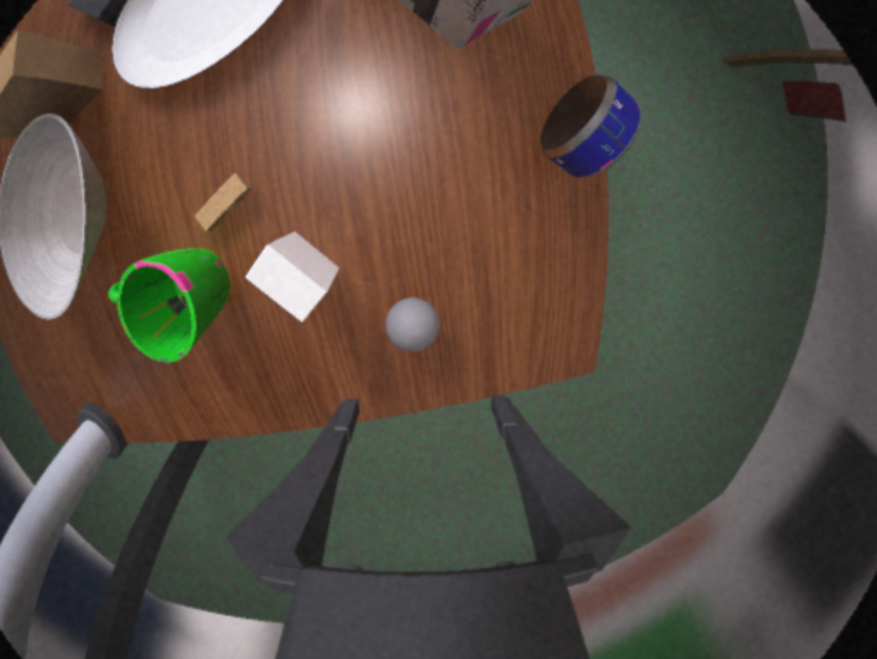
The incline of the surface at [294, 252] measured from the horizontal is 90 deg.
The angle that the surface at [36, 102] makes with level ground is 90 deg.
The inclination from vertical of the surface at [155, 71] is 65 deg.
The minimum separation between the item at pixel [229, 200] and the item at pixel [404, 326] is 149 mm.
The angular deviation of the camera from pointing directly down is 26 deg.
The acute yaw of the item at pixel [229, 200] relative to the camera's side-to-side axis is 33 deg.
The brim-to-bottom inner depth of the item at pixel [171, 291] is 71 mm.
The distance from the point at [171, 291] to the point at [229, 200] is 102 mm.
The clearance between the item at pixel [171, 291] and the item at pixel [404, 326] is 135 mm.
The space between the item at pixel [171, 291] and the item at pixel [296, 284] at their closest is 41 mm.
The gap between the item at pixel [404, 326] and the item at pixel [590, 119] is 147 mm.
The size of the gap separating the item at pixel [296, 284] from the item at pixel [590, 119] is 180 mm.
